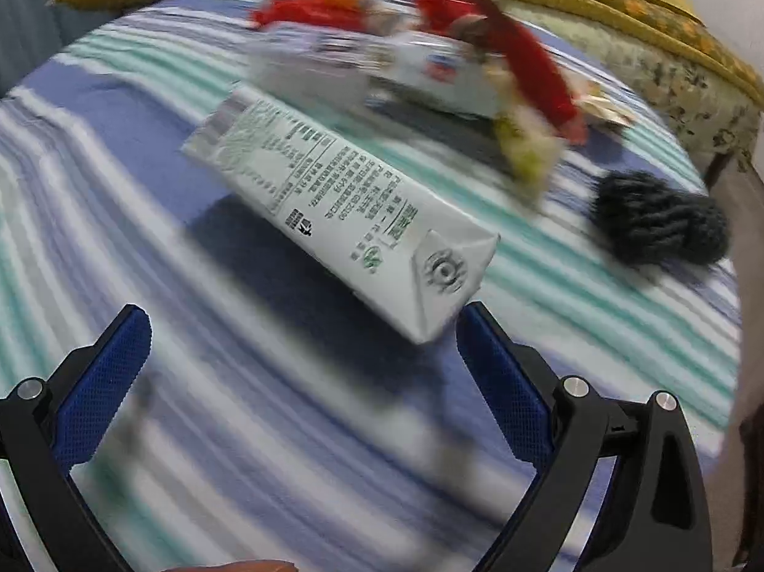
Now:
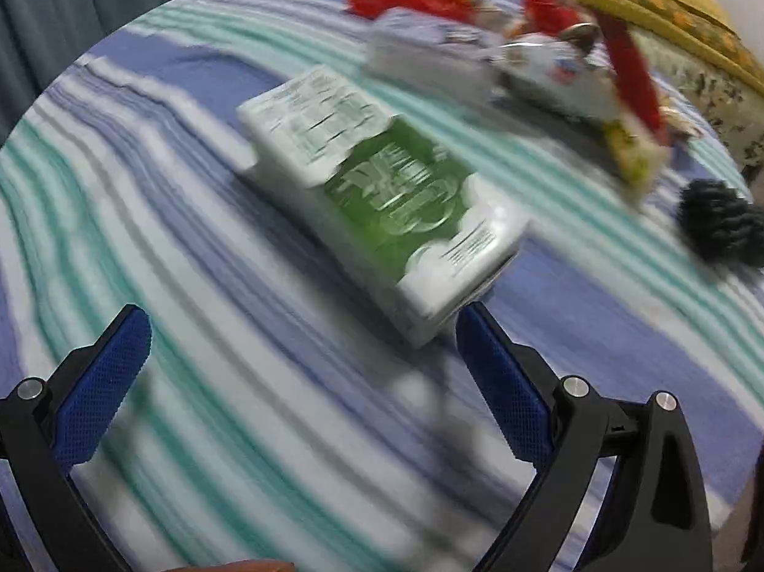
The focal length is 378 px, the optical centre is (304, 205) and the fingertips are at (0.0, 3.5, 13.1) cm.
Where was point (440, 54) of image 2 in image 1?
[312, 64]
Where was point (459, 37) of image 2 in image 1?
[332, 44]
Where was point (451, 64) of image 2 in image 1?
[325, 73]
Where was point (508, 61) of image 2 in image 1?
[375, 64]
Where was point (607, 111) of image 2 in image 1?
[495, 105]
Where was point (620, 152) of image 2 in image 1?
[509, 148]
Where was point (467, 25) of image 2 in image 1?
[349, 31]
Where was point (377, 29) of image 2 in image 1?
[256, 44]
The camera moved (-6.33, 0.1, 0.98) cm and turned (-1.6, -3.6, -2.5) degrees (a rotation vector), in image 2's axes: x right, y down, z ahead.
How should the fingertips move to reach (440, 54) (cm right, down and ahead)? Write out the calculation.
Same point in image 1: (312, 64)
Lens distortion: too large to triangulate
Estimated depth ≈ 21.2 cm
Right of the camera ≈ 8.5 cm
Down from the camera ≈ -9.5 cm
Offset = (right, down, depth) - fingertips = (8.5, -9.5, 21.2) - (0.0, 3.5, 13.1) = (8.5, -13.0, 8.1) cm
Would closing now pinch that exact spot? no
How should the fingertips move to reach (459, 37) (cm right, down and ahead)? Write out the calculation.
Same point in image 1: (332, 44)
Lens distortion: too large to triangulate
Estimated depth ≈ 21.8 cm
Right of the camera ≈ 10.3 cm
Down from the camera ≈ -11.2 cm
Offset = (right, down, depth) - fingertips = (10.3, -11.2, 21.8) - (0.0, 3.5, 13.1) = (10.3, -14.7, 8.7) cm
Would closing now pinch that exact spot? no
